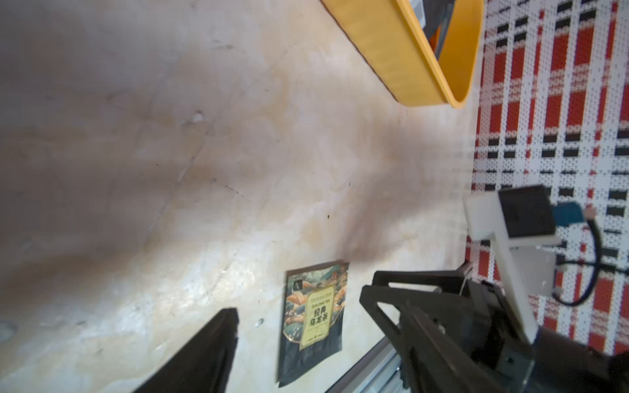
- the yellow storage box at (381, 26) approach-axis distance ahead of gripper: 148 mm
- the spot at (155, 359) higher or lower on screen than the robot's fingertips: lower
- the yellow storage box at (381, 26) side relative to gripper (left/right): right
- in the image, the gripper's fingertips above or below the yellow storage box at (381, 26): below
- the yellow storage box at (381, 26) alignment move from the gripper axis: right: 51 mm and up: 120 mm
